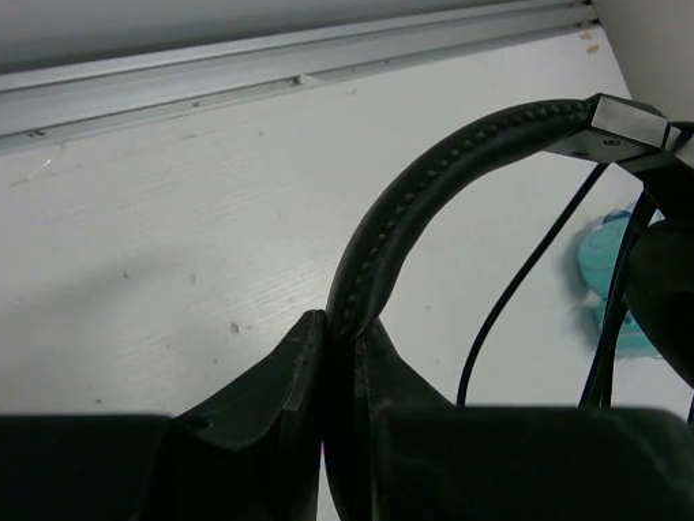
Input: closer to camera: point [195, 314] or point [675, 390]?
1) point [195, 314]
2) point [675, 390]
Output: 1)
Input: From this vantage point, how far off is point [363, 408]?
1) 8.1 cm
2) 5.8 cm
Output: 1)
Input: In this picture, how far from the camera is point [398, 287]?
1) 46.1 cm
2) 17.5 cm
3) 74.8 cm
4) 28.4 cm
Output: 1)
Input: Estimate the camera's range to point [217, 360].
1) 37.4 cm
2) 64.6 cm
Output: 1)
